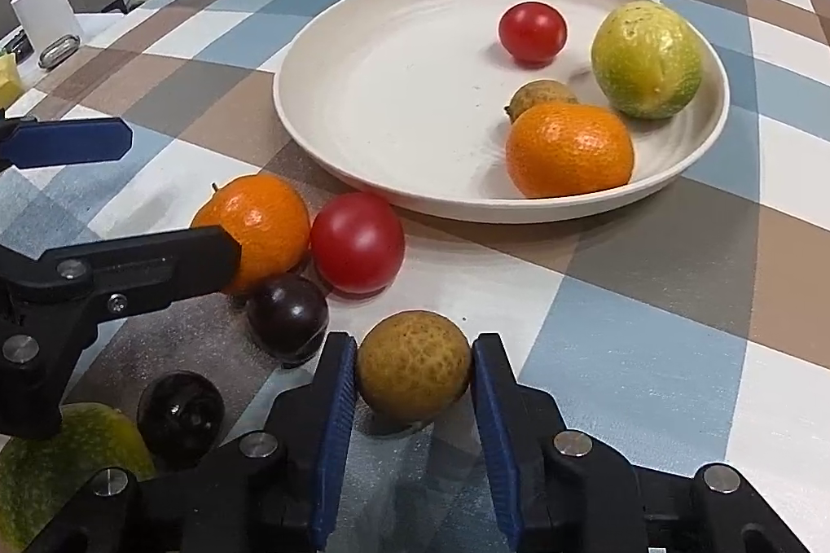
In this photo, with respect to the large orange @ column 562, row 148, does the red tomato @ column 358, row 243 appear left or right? left
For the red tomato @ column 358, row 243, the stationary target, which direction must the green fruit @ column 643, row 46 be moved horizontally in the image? left
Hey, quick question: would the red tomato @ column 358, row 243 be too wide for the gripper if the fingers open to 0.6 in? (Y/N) Y
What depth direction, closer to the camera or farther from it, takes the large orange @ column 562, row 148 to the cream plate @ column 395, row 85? farther
